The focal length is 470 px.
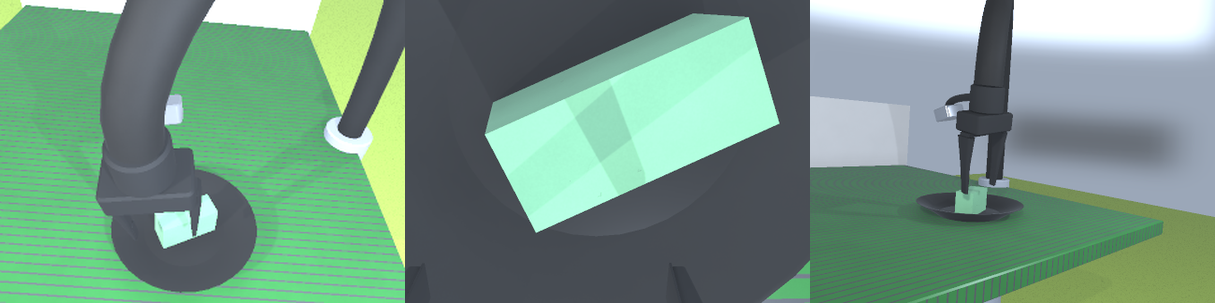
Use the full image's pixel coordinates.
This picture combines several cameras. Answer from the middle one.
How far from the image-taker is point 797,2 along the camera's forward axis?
6.88 inches

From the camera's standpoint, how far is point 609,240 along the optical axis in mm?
197

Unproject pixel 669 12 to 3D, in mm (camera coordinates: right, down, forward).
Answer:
(22, -51, 174)

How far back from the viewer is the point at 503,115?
14.3 cm

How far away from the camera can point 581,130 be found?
0.135m

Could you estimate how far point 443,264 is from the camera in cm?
17.4

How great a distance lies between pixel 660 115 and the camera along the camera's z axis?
13.8cm

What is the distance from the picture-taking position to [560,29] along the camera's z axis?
0.169 metres

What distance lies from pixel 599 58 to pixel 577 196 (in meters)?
0.054

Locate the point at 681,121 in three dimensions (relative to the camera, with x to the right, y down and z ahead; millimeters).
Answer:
(22, -9, 140)

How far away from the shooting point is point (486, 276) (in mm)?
182

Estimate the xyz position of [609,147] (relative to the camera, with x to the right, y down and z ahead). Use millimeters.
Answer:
(0, -1, 138)

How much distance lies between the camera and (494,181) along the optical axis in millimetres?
182
